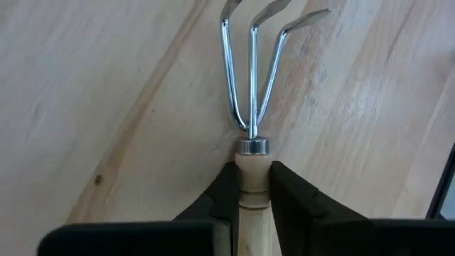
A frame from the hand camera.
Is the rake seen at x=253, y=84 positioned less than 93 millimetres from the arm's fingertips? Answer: Yes.
